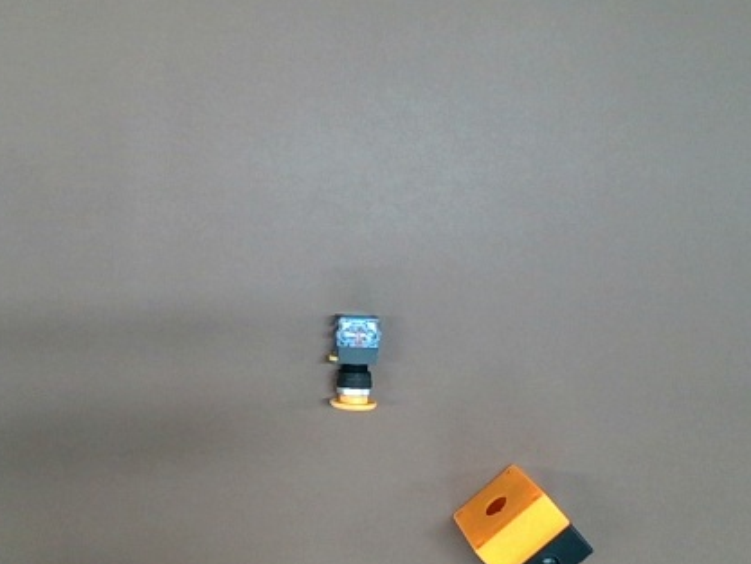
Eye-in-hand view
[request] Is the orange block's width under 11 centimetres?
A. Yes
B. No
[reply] A
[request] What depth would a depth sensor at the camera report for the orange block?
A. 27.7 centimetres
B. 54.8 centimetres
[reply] B
